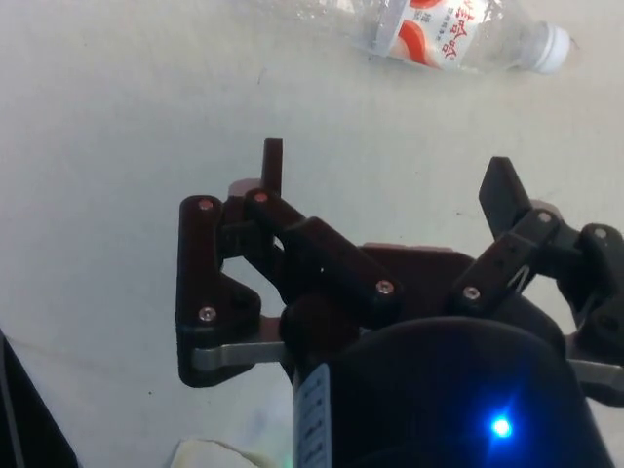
- the depth at the spot at pixel 19,74?
- 445mm.
- Which of the spot at pixel 177,422 or the spot at pixel 570,101 is the shorter distance from the camera?
- The spot at pixel 570,101.
- Please report the distance between the lens and the spot at pixel 282,112.
- 466mm.
- Work out how far the spot at pixel 109,367 is from the camera's viewpoint.
- 641mm.
- Depth estimate for the spot at pixel 112,211, please.
- 519mm.
